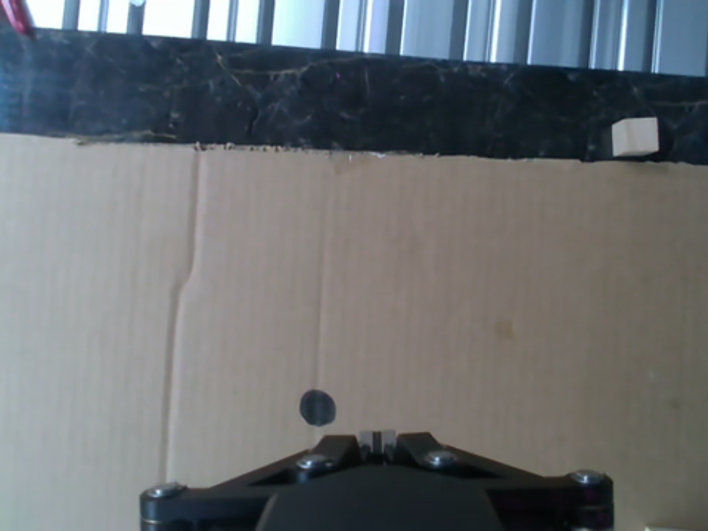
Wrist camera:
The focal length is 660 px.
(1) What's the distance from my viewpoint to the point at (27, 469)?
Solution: 409 millimetres
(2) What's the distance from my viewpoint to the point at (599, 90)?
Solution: 407 millimetres
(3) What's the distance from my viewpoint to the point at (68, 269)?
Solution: 410 millimetres
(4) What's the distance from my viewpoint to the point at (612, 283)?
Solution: 398 millimetres
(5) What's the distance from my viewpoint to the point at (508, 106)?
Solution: 408 millimetres
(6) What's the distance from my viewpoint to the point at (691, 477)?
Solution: 394 millimetres
